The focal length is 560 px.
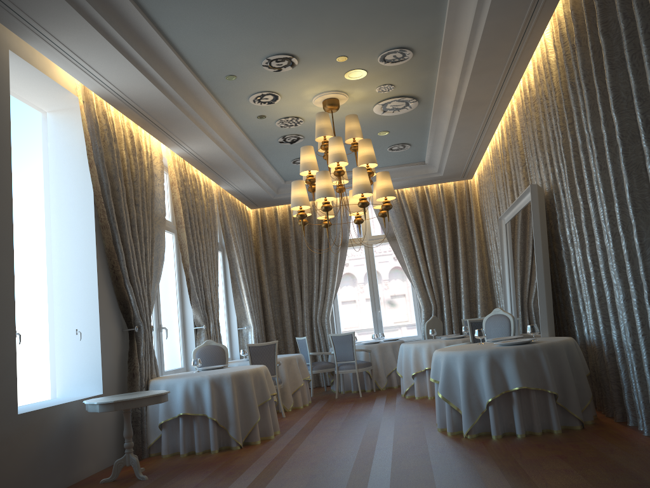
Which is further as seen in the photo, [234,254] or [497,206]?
[234,254]

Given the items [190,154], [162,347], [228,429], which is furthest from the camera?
[190,154]

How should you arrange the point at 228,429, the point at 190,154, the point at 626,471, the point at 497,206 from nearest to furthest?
the point at 626,471 → the point at 228,429 → the point at 190,154 → the point at 497,206

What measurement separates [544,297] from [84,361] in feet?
17.1

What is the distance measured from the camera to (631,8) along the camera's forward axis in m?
4.31

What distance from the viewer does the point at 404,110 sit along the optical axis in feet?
27.7

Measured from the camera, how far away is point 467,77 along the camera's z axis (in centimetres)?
704

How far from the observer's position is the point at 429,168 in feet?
37.9

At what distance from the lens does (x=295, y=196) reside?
284 inches

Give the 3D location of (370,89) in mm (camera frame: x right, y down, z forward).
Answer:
(614, -2091, 7616)

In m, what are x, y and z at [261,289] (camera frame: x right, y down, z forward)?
(-1.41, 1.01, 12.47)

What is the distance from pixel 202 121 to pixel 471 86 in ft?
11.7

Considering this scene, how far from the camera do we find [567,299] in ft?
22.1

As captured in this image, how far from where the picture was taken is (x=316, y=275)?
12.3 m

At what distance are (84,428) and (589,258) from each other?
17.6 ft

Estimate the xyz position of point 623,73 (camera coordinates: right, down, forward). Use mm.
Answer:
(2451, -1402, 4629)

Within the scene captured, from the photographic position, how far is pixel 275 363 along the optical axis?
8.33m

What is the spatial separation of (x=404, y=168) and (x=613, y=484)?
846cm

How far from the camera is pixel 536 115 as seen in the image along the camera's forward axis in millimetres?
7137

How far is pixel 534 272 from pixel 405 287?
1194cm

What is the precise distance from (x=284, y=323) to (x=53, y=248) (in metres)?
6.49

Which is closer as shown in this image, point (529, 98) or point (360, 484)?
point (360, 484)

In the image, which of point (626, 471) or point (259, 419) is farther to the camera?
point (259, 419)
